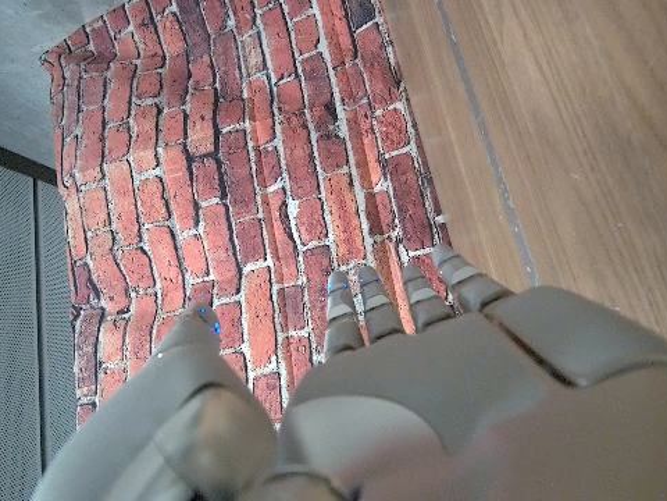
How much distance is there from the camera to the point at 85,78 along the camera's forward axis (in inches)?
32.89

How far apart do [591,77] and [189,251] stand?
0.70 meters

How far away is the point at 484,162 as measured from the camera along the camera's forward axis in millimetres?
349

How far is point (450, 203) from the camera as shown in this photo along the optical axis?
20.34 inches

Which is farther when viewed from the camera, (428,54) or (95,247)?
(95,247)

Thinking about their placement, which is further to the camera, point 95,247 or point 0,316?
point 0,316

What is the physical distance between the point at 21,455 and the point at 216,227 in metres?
1.19

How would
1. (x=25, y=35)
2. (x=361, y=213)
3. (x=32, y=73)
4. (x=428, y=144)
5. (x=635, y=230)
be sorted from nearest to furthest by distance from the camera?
(x=635, y=230) < (x=428, y=144) < (x=361, y=213) < (x=25, y=35) < (x=32, y=73)

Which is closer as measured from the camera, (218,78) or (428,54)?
(428,54)

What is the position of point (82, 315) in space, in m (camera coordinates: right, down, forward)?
(-0.576, 0.138, 0.735)

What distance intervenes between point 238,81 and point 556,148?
2.440 feet

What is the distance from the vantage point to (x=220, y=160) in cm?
69.8

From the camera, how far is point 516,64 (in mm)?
245

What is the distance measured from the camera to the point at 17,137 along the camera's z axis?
4.400ft

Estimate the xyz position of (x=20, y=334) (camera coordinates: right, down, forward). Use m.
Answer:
(-1.187, 0.296, 1.221)

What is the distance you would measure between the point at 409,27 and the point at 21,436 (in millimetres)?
1683

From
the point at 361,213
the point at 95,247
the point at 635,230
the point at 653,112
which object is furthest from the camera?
the point at 95,247

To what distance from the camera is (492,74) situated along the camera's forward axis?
0.28m

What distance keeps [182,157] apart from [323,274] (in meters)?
0.40

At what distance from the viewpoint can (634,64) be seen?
0.15 m

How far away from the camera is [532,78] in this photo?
9.02 inches

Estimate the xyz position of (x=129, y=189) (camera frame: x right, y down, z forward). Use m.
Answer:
(-0.457, -0.124, 0.722)

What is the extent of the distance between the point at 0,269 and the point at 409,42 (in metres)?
1.61
